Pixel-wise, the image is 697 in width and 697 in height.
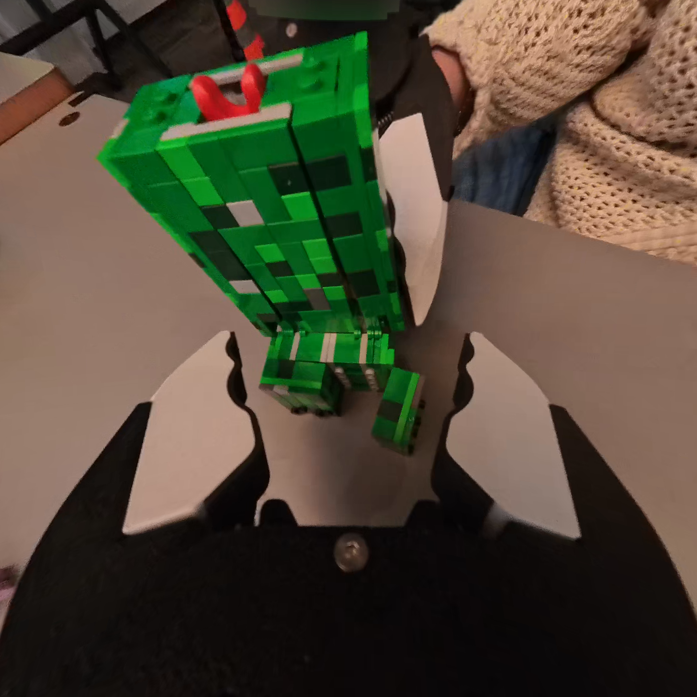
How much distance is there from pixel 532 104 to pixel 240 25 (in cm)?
152.7

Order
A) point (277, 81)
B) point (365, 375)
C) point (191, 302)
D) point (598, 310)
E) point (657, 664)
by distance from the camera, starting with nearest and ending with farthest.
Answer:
1. point (657, 664)
2. point (277, 81)
3. point (365, 375)
4. point (598, 310)
5. point (191, 302)

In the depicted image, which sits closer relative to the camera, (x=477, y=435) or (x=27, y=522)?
(x=477, y=435)

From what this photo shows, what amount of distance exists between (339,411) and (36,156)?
584 millimetres

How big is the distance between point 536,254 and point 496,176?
0.199 m

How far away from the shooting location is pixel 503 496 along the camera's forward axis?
0.204 feet

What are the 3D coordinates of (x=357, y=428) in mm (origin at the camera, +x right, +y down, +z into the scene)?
(5, 48, 176)

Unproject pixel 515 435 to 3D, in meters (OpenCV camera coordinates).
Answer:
(0.043, 0.022, 0.076)

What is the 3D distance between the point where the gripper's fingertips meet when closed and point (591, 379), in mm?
139

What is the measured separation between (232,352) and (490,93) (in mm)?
257

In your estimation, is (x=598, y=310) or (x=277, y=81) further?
(x=598, y=310)

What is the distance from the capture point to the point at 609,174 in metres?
0.232

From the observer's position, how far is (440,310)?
199 mm

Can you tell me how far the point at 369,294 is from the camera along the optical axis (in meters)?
0.116

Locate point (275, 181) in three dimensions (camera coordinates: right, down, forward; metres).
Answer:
(-0.018, -0.042, 0.074)

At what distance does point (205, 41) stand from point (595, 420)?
351.7 cm

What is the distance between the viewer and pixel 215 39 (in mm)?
2300

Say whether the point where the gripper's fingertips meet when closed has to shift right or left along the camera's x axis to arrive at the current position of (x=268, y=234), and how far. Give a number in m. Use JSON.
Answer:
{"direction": "left", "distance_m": 0.025}

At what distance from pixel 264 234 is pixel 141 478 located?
7.2cm

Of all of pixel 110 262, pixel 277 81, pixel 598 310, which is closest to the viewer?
pixel 277 81

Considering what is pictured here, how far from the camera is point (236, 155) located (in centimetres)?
6.9

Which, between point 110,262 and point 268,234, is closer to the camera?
point 268,234

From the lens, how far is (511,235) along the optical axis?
214mm

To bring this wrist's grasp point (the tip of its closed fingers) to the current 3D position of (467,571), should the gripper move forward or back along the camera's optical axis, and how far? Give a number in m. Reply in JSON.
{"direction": "back", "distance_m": 0.097}

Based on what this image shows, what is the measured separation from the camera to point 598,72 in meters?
0.215

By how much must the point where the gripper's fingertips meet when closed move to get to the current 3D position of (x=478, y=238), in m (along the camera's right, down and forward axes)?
(0.097, -0.073, 0.074)

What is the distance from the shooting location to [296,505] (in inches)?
6.47
